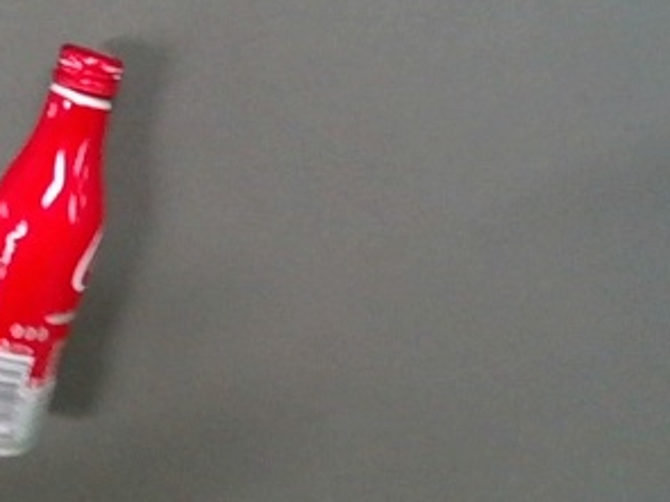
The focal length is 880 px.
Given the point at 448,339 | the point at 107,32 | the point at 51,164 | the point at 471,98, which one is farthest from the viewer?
the point at 448,339

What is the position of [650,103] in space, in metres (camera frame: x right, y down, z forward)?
(0.145, -0.069, 0.427)

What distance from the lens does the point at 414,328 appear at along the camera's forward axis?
440 millimetres

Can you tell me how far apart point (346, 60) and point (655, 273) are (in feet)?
0.605

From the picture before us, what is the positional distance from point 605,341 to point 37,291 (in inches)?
10.88

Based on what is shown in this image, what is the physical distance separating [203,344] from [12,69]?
6.27 inches

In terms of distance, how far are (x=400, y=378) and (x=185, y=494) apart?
0.411ft

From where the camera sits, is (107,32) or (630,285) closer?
(107,32)

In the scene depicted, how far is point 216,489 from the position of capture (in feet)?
1.472

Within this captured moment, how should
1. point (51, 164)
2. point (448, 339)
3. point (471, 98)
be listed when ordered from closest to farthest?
point (51, 164)
point (471, 98)
point (448, 339)

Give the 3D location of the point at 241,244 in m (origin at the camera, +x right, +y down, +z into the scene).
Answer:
(-0.045, -0.003, 0.418)

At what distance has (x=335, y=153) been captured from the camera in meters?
0.412

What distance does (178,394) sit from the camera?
43.3 cm

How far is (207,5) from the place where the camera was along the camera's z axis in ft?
1.273

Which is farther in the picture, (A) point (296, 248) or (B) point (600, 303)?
(B) point (600, 303)

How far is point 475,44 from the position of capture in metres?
0.409

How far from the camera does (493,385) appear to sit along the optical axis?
453mm

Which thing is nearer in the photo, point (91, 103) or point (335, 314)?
point (91, 103)

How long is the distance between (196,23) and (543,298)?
213 mm

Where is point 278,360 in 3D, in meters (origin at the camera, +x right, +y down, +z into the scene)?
(-0.029, 0.054, 0.435)

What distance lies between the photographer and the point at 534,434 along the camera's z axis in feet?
1.520

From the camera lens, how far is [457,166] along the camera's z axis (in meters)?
0.422

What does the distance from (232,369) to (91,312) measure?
7.5cm
